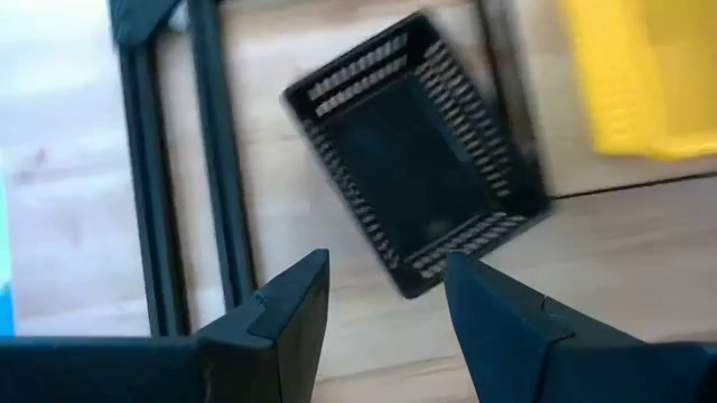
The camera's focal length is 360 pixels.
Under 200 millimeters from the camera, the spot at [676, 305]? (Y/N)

N

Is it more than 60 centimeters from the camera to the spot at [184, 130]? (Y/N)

N

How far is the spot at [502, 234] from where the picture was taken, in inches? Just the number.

9.1

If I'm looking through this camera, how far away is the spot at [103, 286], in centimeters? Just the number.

28.8

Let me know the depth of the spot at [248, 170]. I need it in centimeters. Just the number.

28.9

